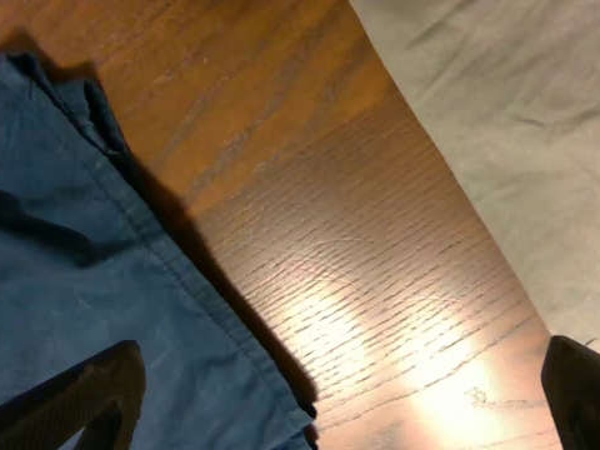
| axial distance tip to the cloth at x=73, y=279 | 12.5 cm |
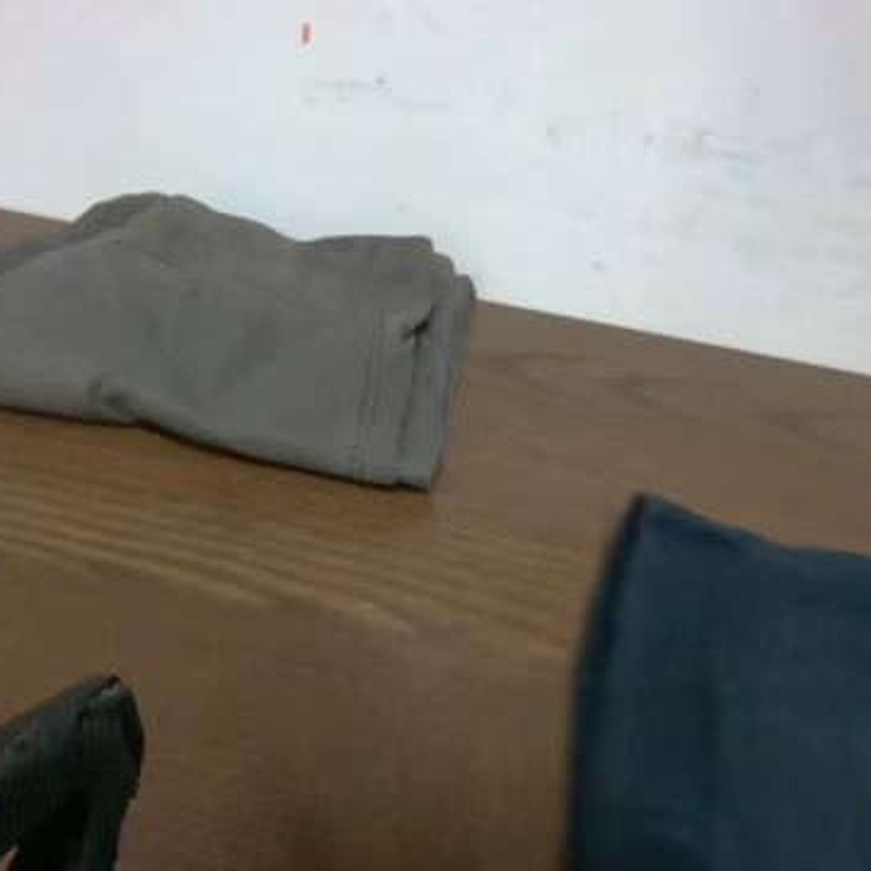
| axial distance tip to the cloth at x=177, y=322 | 33.8 cm |
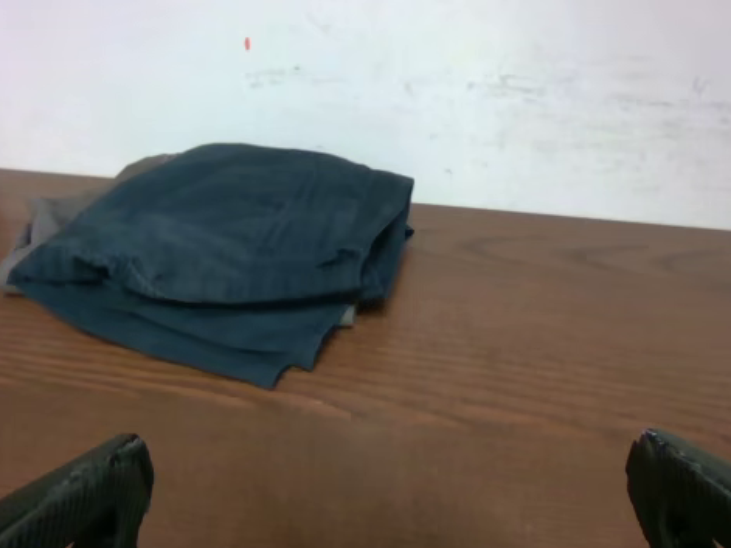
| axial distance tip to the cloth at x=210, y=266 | 25.8 cm |
